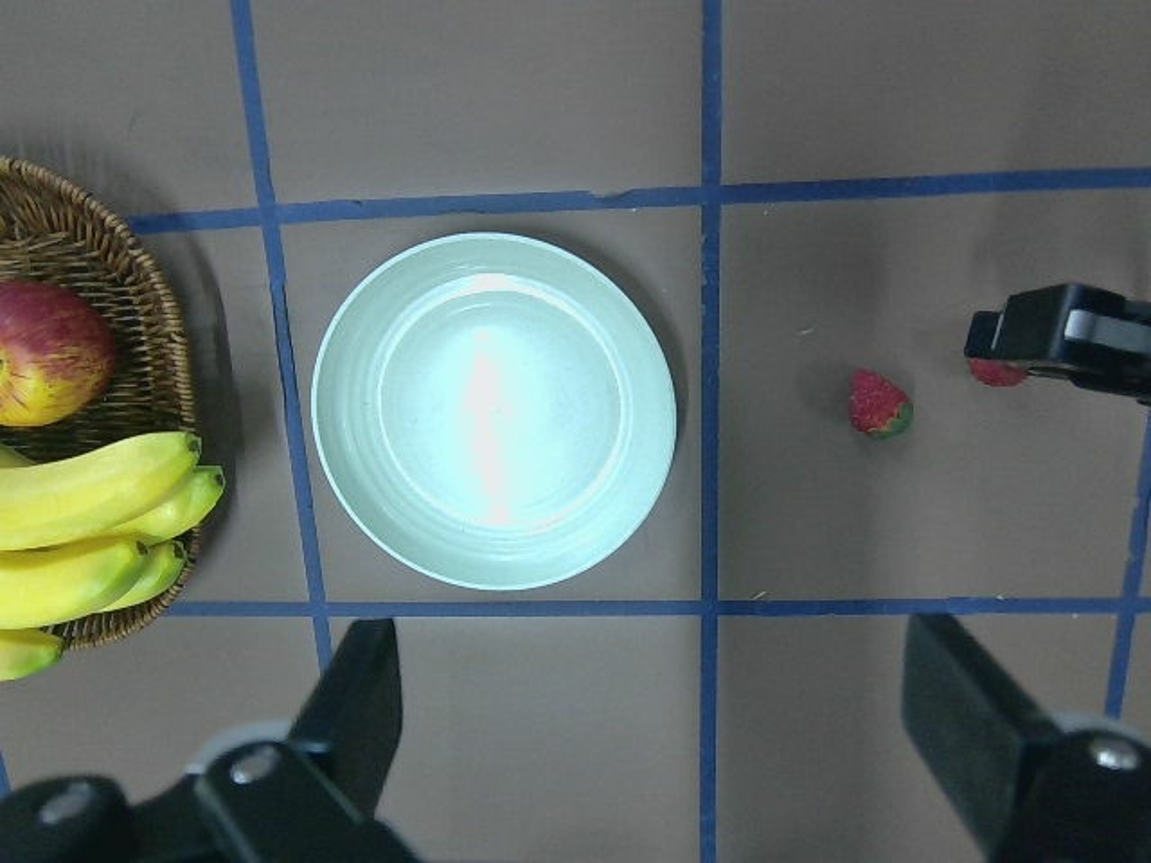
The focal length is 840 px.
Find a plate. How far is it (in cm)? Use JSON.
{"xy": [493, 394], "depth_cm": 46.6}
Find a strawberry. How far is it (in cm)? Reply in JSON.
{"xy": [882, 405], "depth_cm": 43.3}
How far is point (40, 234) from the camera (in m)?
0.456
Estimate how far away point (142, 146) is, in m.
0.451
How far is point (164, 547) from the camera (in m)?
0.448
